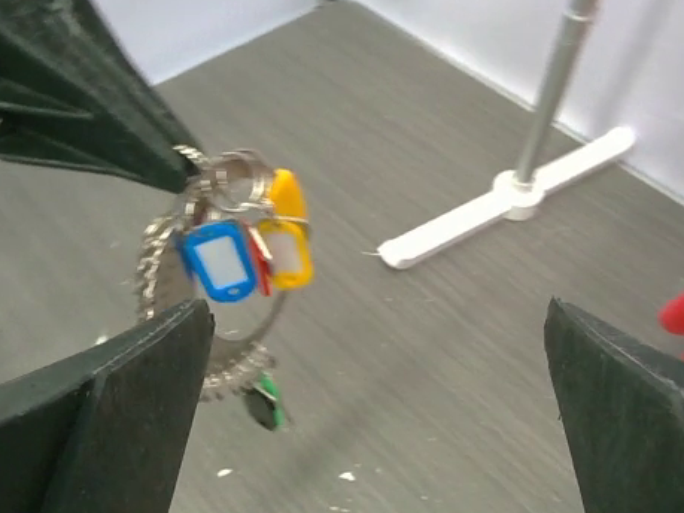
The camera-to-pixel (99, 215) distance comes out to 69.5cm.
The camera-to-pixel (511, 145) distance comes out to 74.6cm.
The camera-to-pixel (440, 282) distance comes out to 62.3cm.
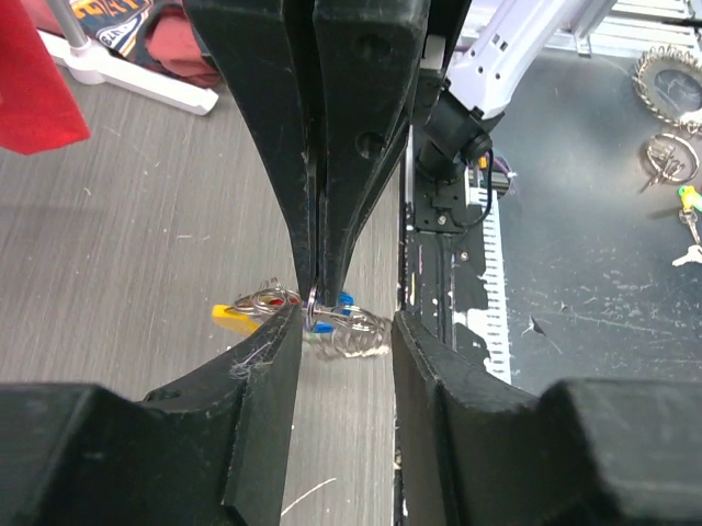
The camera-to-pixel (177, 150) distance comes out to 56.0cm.
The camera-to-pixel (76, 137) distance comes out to 41.8cm.
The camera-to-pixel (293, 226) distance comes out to 14.8cm.
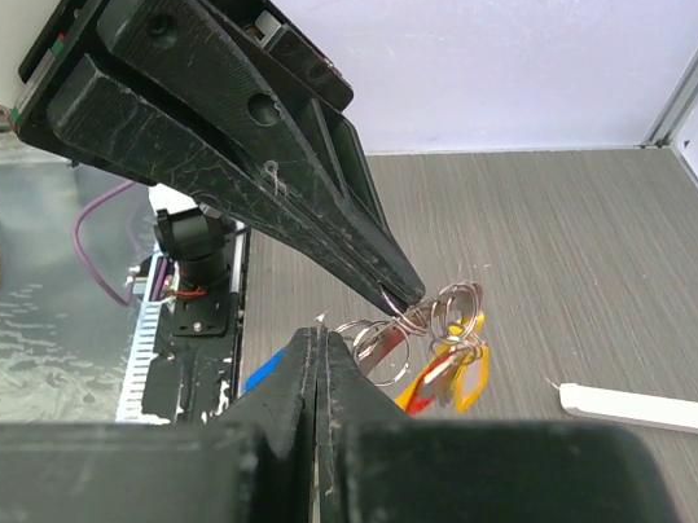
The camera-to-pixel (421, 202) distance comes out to 79.7cm.
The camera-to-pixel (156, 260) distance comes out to 70.7cm.
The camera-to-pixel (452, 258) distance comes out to 72.6cm.
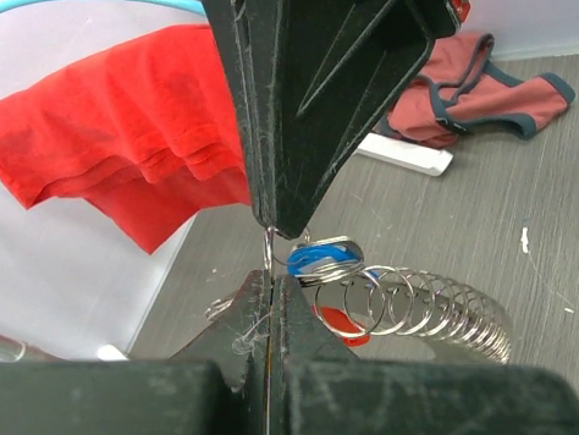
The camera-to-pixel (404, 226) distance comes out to 63.4cm.
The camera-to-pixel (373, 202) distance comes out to 68.1cm.
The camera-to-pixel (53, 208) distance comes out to 69.7cm.
